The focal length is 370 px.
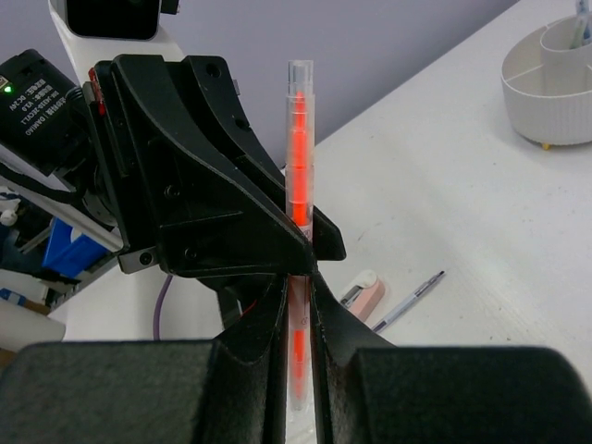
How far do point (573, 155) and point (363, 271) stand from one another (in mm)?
292

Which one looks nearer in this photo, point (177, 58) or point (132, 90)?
point (132, 90)

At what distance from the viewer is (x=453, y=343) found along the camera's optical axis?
387 mm

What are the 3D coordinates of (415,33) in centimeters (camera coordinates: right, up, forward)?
(21.6, 37.3, 69.2)

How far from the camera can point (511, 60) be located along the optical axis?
1.486 feet

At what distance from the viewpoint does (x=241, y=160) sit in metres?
0.155

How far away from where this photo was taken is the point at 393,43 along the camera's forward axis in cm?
69.2

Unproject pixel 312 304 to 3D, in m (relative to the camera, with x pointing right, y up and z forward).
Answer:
(0.003, -0.022, 0.106)

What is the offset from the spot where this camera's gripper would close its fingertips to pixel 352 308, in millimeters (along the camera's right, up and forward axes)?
(62, -81, 296)

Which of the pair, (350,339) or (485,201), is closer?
(350,339)

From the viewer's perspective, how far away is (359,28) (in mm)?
654

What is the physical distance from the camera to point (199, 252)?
0.564 feet

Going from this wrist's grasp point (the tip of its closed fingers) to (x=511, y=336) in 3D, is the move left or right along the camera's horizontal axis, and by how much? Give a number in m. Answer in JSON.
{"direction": "right", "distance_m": 0.212}

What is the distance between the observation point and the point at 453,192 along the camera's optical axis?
0.496 metres

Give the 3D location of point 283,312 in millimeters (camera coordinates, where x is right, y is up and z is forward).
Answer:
(-6, -24, 104)

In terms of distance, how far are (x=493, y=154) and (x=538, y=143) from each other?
5.4 centimetres

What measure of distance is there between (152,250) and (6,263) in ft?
5.174

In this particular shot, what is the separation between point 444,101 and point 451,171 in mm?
163

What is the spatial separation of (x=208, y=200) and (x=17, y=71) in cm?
15.0

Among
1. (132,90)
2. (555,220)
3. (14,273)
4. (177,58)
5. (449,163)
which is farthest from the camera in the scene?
(14,273)

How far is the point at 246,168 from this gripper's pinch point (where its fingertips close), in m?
0.049

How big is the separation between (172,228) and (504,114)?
1.753 feet

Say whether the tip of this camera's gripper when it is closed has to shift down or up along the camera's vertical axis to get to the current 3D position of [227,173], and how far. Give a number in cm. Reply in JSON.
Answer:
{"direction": "up", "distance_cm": 3.9}

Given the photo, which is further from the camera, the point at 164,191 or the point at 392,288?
the point at 392,288

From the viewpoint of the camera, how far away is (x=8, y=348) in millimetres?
714

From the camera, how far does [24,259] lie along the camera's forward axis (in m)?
1.321

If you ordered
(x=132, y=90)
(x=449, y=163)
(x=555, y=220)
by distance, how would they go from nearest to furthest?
(x=132, y=90)
(x=555, y=220)
(x=449, y=163)
